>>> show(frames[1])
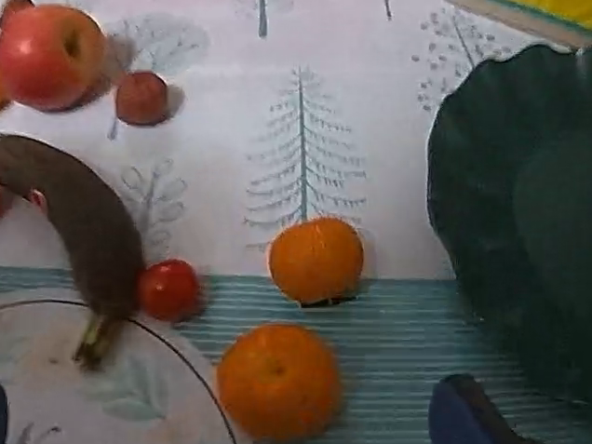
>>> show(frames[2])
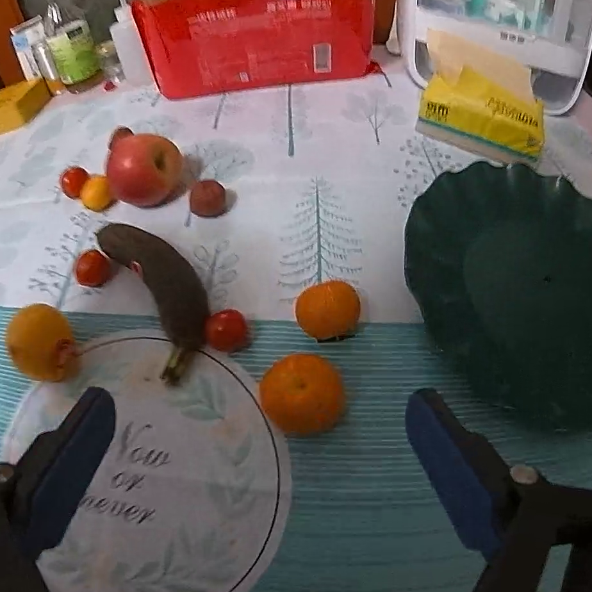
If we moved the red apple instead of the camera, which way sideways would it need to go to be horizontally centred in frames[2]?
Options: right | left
right
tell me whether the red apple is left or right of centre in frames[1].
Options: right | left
left
